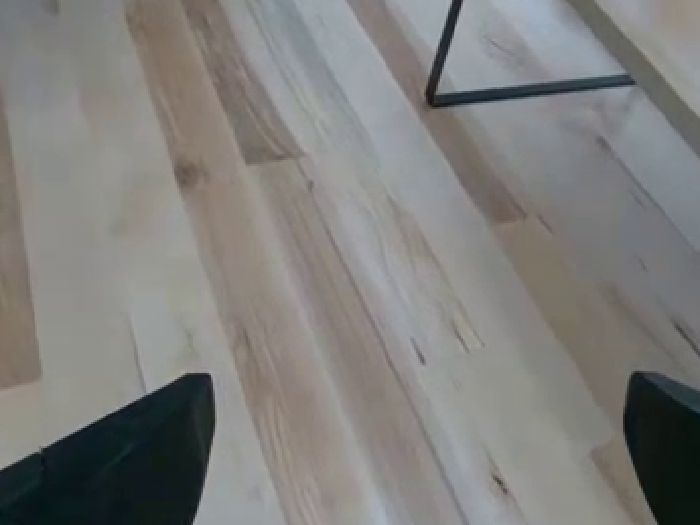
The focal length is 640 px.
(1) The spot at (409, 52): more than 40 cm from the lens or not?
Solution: Yes.
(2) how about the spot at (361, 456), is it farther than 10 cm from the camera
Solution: Yes.
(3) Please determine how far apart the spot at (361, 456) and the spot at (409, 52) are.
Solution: About 33.3 cm.
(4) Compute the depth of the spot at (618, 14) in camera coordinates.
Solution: About 29.1 cm.
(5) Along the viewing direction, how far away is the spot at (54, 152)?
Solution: About 39.0 cm.
